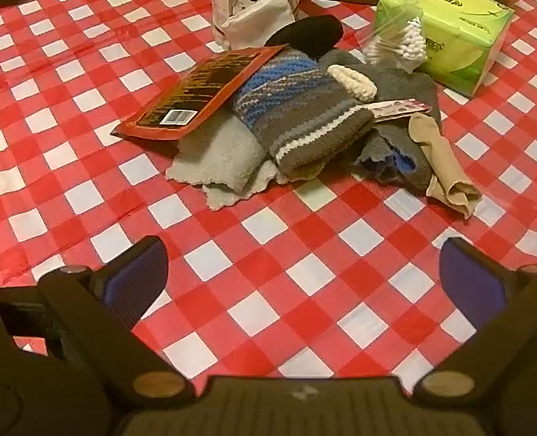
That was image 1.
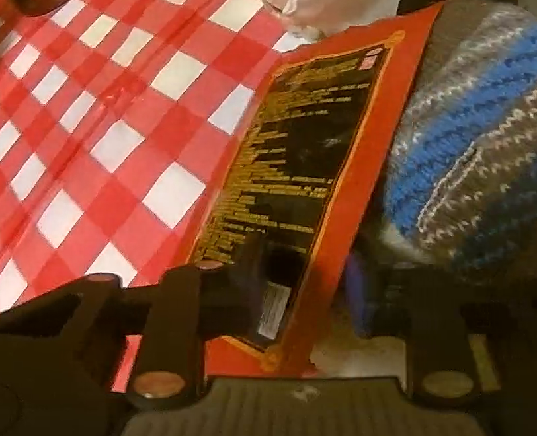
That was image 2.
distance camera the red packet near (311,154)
Approx. 16.5cm

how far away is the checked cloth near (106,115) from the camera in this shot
Approx. 28.6cm

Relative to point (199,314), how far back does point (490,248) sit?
Approx. 4.4cm

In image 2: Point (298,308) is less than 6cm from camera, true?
No

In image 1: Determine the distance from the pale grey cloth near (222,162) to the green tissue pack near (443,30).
Approx. 26.1cm

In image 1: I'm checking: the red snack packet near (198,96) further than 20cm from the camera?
Yes

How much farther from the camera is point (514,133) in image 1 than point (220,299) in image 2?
37.0cm

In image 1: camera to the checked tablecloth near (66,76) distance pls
Approx. 47.9cm

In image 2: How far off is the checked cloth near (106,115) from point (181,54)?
Approx. 6.0cm

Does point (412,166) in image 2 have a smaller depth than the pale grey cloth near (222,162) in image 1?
Yes

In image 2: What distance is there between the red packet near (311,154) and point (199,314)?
Approx. 9.2cm

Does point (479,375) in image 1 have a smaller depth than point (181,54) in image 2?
Yes

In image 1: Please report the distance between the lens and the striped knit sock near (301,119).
Approx. 38.8cm

